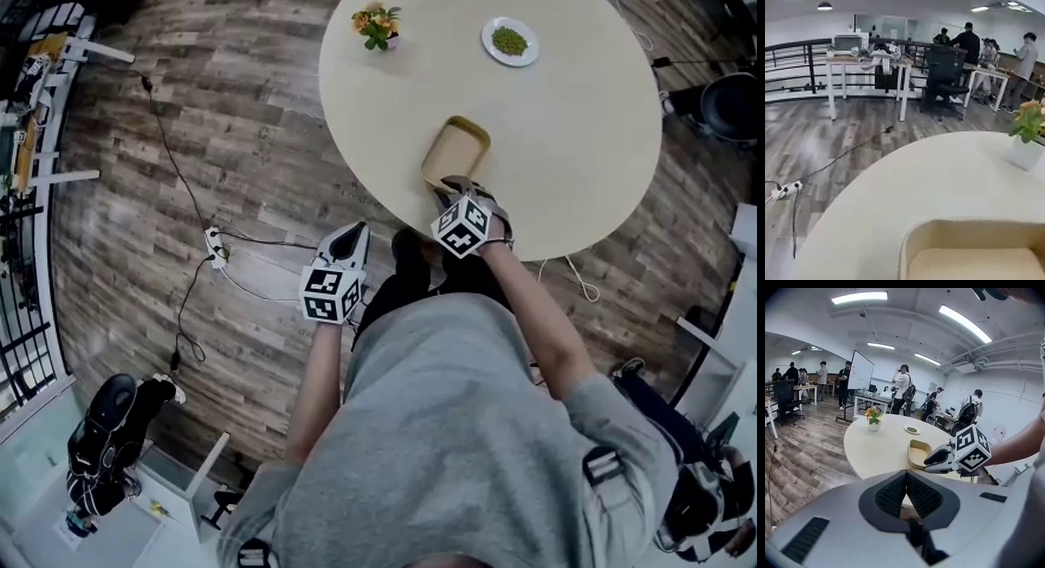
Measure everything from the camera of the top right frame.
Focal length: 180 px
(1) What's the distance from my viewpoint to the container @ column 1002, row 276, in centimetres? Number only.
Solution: 12.1
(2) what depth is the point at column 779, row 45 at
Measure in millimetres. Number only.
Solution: 3079
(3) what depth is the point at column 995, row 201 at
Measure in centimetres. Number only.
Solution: 26.3
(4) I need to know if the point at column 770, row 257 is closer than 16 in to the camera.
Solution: no
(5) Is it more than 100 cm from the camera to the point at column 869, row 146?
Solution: yes
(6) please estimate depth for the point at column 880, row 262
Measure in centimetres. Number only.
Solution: 15.6
